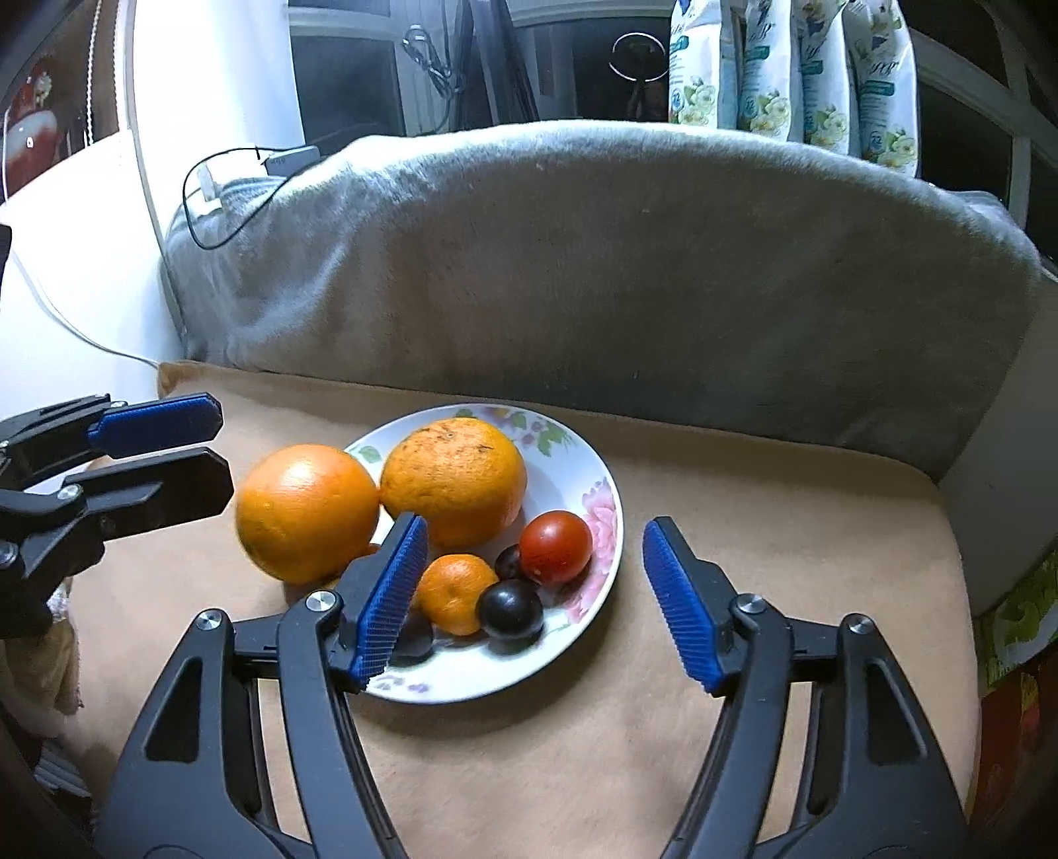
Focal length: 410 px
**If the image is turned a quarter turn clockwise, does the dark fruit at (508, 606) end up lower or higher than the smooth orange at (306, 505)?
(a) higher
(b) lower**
b

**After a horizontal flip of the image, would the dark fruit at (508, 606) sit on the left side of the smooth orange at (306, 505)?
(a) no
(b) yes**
b

